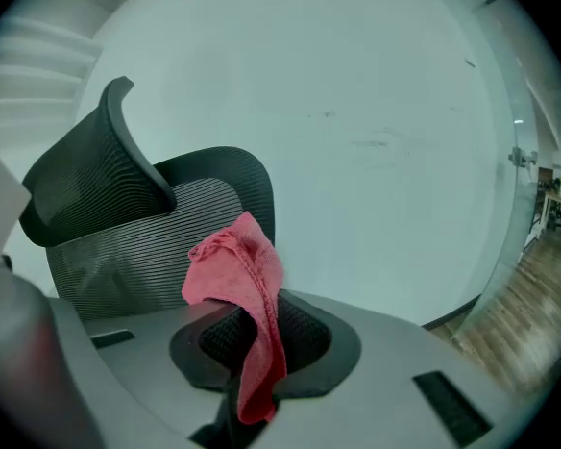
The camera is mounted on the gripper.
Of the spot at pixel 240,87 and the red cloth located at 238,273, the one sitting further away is the spot at pixel 240,87.
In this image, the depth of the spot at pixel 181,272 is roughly one hundred fifty-six millimetres.
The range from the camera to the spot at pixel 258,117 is three hundred five millimetres.
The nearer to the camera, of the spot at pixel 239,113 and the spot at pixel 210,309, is the spot at pixel 210,309.
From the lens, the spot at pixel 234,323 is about seventy-three millimetres away.
